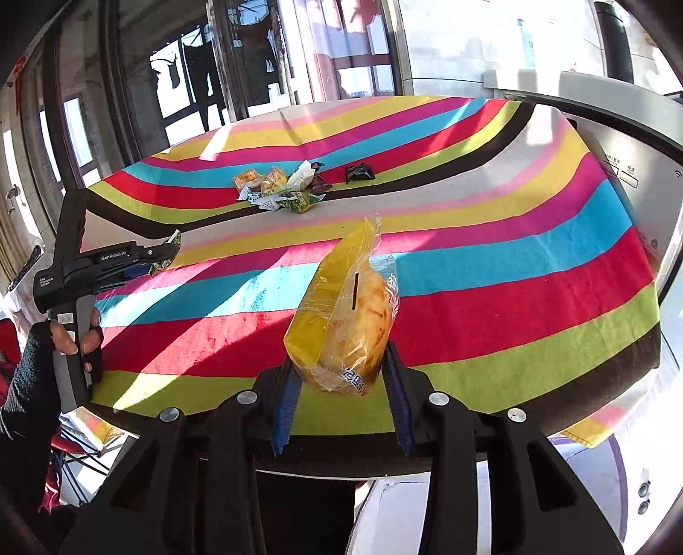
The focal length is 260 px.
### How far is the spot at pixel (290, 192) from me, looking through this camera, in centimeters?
37.4 cm

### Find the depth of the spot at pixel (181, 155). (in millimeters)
530 mm

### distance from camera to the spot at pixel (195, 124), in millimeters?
2114 mm

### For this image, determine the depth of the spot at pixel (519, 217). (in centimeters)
27.5 cm

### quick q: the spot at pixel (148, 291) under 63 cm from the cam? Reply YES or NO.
YES

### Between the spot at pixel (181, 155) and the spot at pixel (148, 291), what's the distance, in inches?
17.7 in

